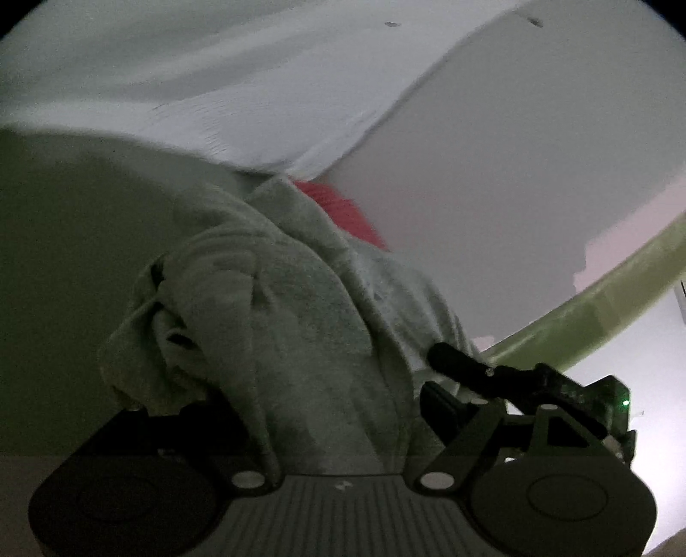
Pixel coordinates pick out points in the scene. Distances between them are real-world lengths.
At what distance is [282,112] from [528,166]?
1.881ft

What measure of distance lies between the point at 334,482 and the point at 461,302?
0.767m

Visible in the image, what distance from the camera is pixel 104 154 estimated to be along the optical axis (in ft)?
1.076

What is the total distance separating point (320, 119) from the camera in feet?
2.208

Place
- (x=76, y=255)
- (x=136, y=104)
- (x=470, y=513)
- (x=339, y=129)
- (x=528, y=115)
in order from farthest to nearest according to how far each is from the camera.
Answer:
(x=339, y=129) > (x=528, y=115) > (x=136, y=104) > (x=76, y=255) > (x=470, y=513)

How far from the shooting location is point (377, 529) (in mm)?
47

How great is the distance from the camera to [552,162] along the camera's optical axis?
582mm

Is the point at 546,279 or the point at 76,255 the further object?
the point at 546,279

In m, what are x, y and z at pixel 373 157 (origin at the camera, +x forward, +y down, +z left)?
(0.749, -0.381, -0.078)

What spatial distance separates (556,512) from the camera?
42 mm

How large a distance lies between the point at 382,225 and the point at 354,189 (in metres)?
0.118

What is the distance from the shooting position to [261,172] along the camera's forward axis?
700 mm

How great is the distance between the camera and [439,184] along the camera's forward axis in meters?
0.708

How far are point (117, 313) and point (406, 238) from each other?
2.192 feet

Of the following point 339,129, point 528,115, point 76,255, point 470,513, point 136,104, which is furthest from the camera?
point 339,129

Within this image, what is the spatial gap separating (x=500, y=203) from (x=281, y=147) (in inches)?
21.21

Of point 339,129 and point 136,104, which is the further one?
point 339,129

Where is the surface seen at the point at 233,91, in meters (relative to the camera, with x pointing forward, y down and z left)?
(0.470, -0.400, 0.203)

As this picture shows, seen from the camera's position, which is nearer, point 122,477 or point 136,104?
point 122,477

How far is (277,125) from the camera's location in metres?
0.616

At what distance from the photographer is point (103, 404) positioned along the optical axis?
0.677 ft

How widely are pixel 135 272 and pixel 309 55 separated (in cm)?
48.5

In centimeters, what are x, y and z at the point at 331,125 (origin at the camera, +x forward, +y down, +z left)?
(71.5, -46.0, 2.9)
